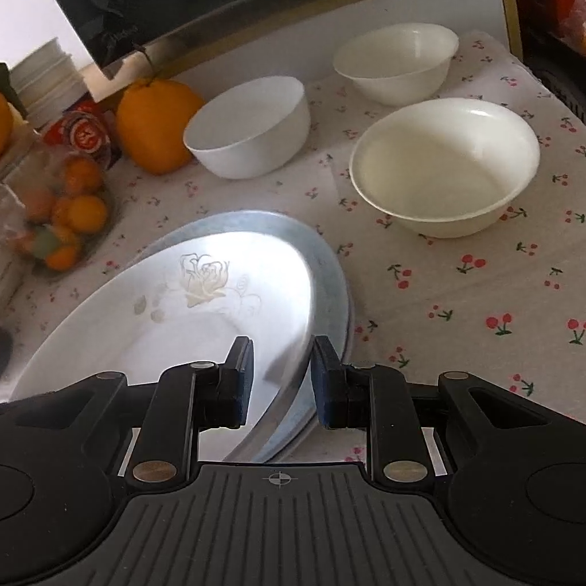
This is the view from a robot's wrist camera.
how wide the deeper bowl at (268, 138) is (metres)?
Maybe 0.097 metres.
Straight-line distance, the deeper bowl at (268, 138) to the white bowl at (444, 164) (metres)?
I'd say 0.128 metres.
